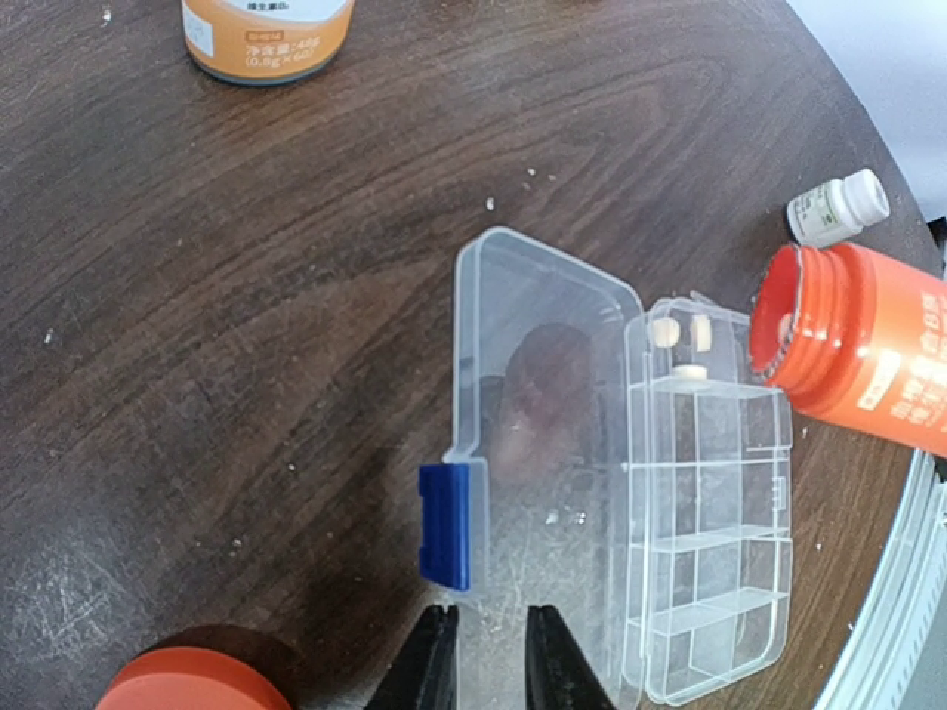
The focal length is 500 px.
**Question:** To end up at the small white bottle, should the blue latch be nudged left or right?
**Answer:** right

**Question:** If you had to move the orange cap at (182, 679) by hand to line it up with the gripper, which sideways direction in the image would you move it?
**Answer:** right

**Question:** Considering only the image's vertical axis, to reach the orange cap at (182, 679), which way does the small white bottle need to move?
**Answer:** down

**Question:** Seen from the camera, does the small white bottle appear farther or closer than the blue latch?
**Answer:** farther

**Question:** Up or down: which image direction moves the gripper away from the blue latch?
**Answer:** down

